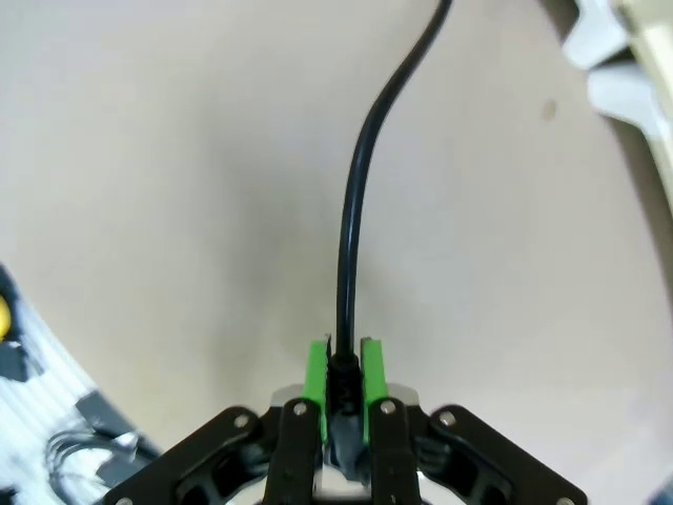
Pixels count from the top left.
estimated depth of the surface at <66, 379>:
35.1cm
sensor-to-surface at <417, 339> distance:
23.4cm
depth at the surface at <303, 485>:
7.4cm
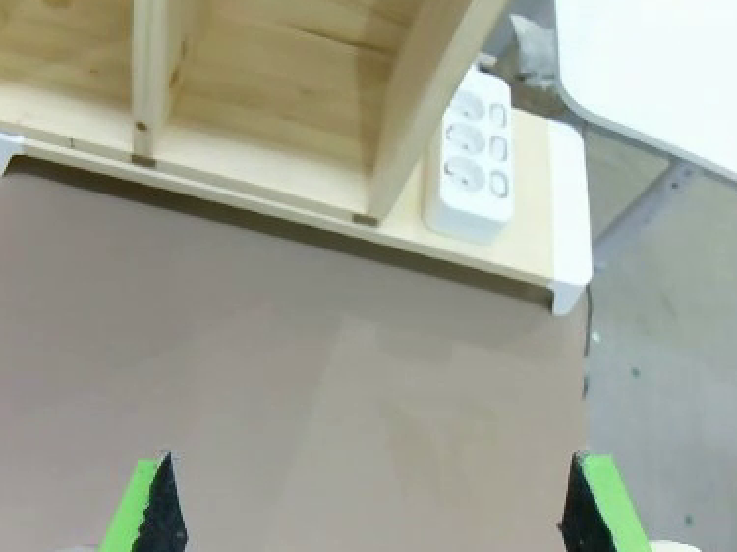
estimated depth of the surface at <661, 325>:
190.4cm
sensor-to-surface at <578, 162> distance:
71.3cm
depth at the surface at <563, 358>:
65.3cm
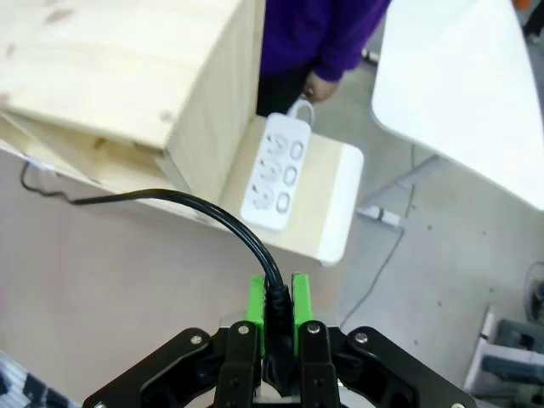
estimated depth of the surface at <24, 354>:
41.9cm
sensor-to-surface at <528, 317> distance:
147.9cm
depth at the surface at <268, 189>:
44.0cm
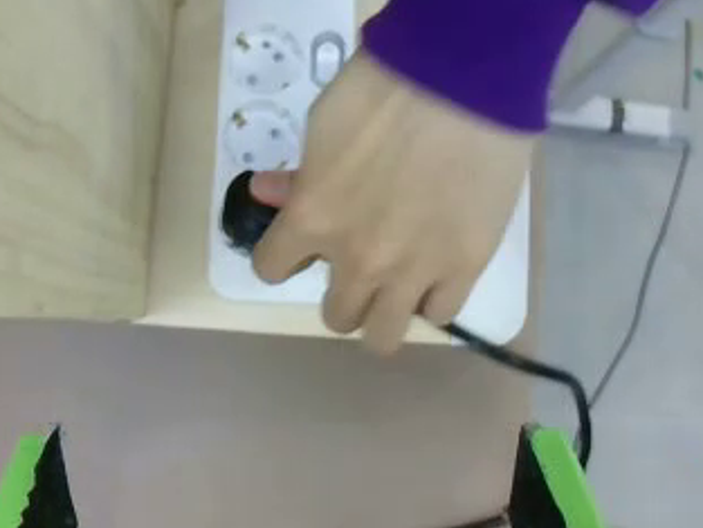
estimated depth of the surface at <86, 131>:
28.9cm
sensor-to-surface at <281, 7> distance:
40.9cm
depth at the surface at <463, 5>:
29.2cm
